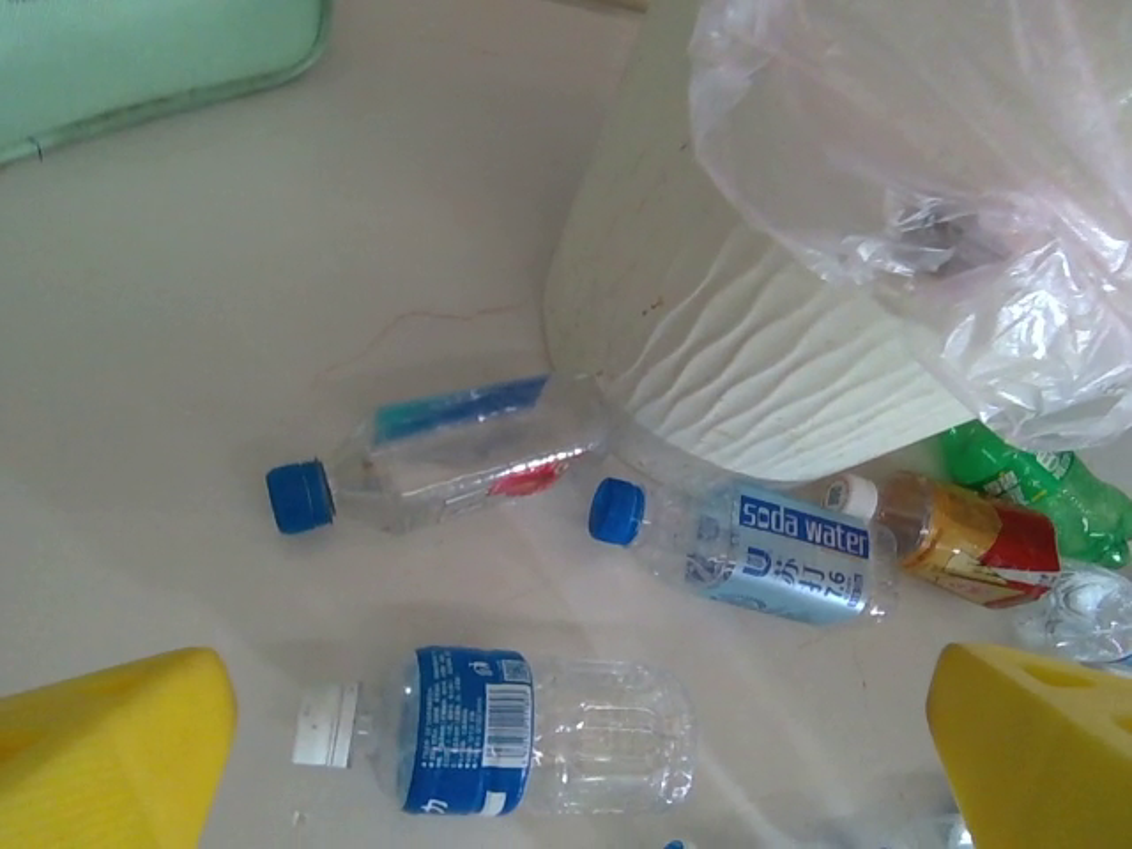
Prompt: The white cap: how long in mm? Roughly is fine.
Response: 28

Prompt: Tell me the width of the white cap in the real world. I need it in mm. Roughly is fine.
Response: 20

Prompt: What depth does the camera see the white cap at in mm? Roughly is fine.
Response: 261

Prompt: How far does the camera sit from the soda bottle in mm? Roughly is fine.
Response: 338

